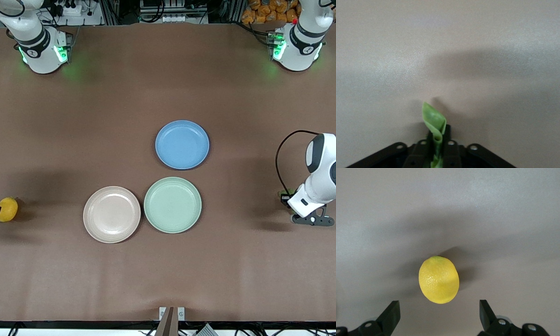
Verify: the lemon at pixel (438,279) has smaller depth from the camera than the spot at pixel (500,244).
yes
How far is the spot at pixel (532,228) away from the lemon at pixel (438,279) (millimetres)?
about 176 mm
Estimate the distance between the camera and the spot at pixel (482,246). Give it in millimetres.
about 240 mm
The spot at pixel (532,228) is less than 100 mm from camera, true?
no
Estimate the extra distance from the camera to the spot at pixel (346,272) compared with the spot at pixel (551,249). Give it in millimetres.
about 44 mm
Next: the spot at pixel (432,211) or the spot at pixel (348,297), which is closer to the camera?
the spot at pixel (432,211)
